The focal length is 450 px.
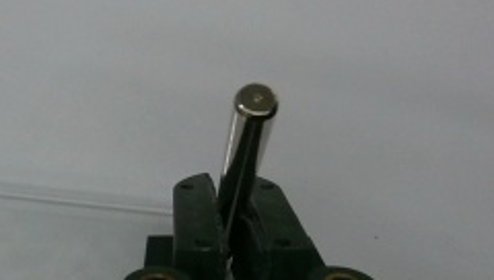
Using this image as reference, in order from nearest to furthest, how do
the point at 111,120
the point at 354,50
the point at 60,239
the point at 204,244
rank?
the point at 204,244 < the point at 60,239 < the point at 111,120 < the point at 354,50

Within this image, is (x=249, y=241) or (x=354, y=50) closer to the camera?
(x=249, y=241)

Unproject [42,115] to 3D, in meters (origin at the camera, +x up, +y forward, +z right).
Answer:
(0.008, 0.136, -0.065)

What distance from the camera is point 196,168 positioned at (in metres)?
0.13

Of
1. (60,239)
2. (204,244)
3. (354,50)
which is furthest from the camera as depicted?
(354,50)

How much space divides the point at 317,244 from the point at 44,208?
0.08 meters

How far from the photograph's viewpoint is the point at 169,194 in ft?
0.41

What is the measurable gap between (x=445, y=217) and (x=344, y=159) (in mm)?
32

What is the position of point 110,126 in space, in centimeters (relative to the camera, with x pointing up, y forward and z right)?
(0.4, 13.7, -4.3)

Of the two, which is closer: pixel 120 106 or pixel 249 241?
pixel 249 241

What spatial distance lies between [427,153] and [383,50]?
44mm

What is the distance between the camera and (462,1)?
0.631 ft

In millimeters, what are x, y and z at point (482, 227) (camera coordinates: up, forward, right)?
(-25, 135, 66)

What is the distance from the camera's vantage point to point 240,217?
0.282ft

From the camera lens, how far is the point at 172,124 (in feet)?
0.46

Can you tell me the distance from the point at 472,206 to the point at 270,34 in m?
0.09

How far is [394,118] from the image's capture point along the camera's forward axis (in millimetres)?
154

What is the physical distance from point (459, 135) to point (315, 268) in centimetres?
10.0

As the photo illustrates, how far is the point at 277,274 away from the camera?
0.239 feet

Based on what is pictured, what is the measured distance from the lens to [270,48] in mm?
165

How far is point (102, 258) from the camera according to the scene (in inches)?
4.42
